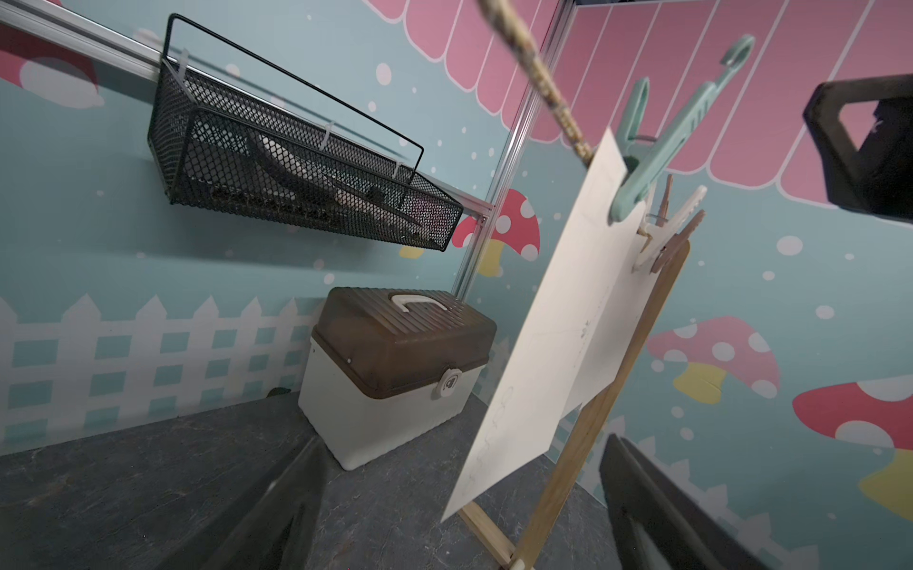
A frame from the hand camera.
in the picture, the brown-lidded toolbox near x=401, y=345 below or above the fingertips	above
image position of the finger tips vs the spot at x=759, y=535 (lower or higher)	higher
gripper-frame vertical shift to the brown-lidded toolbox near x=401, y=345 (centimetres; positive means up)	-20
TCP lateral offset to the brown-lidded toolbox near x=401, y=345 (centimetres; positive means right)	-8
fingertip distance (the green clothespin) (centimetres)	12
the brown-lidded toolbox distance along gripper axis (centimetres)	30
